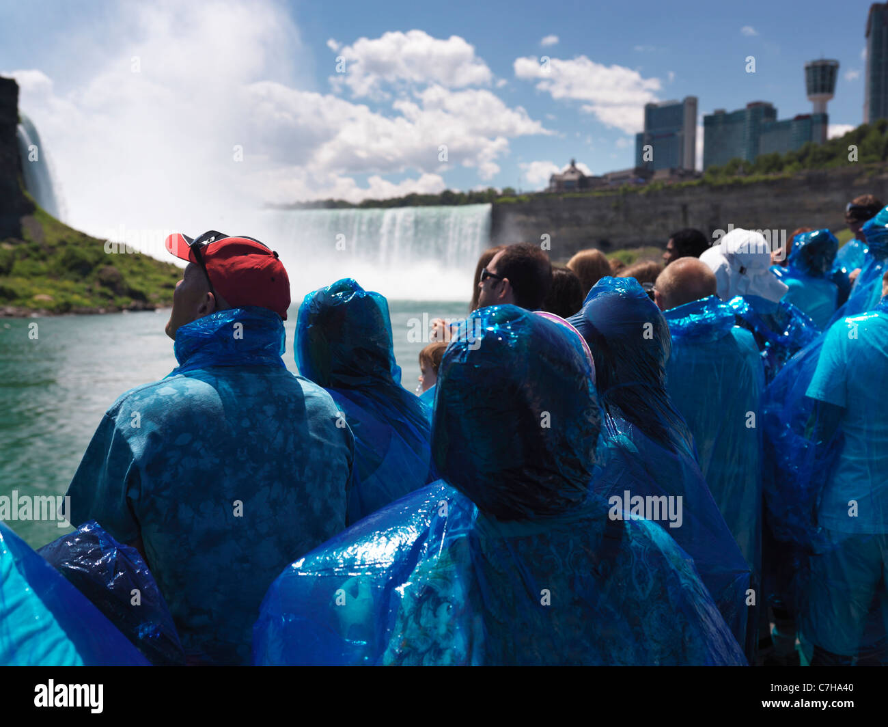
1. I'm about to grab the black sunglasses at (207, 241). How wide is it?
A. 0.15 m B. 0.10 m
A.
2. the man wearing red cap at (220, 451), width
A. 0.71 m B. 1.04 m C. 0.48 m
C.
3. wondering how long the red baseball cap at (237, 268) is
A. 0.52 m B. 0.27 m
B.
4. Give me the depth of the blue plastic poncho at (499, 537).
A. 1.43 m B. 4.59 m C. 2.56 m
A.
